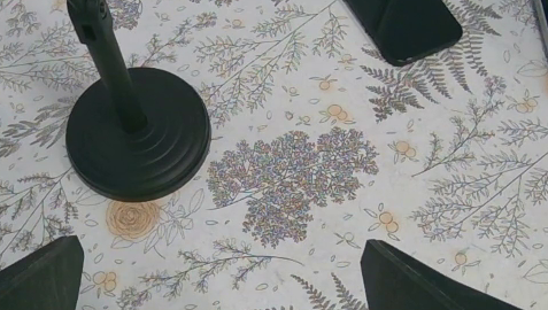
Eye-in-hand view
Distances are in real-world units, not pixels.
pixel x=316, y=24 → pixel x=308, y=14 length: 0.013 m.
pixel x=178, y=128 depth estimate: 0.374 m.
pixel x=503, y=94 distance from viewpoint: 0.420 m.
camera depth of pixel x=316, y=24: 0.441 m.
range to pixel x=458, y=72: 0.427 m.
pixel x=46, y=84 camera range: 0.402 m.
